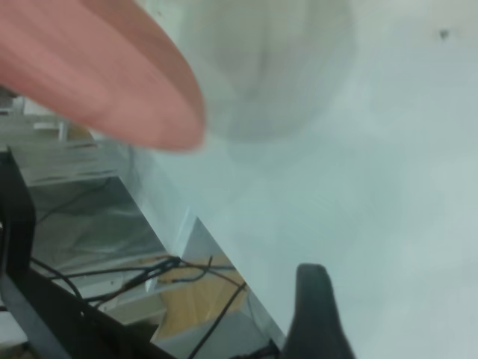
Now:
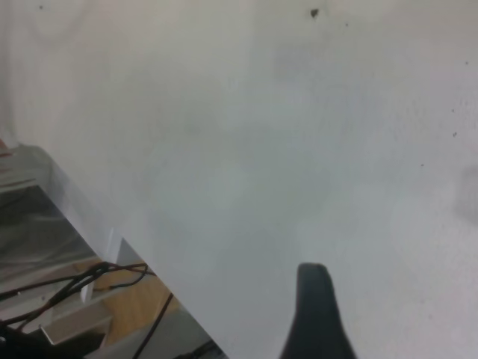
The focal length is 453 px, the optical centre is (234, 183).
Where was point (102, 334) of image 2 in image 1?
[156, 325]
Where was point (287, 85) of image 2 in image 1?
[404, 103]
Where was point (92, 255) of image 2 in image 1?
[161, 250]
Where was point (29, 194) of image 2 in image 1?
[109, 184]
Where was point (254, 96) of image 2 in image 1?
[366, 110]
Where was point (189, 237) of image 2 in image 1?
[278, 241]
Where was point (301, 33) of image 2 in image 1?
[426, 53]
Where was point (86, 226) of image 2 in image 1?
[157, 219]
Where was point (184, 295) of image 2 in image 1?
[265, 297]
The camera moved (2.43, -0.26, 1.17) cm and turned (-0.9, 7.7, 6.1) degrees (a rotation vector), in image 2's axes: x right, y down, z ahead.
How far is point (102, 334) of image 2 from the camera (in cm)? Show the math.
Same point in image 1: (156, 325)
Lens distortion: small
With the camera's turn undone = (156, 325) rotated by (0.9, -7.7, -6.1) degrees = (108, 332)
Shift in x = 108 − 102 = 6 px, too small to triangulate
Depth by eye ≈ 258.1 cm
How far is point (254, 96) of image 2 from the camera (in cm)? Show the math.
Same point in image 1: (366, 110)
Lens distortion: small
With the camera's turn undone = (366, 110) rotated by (0.9, -7.7, -6.1) degrees = (294, 95)
Shift in x = 294 − 254 = 40 px
Pixels from centre = 294 − 234 = 60 px
Depth = (focal length × move right − pixels from centre × move ahead) ÷ shift = (453 × 2.43 − 60 × 1.17) ÷ 40 = (1100.79 − 70.2) ÷ 40 = 1030.59 ÷ 40 = 25.8 cm
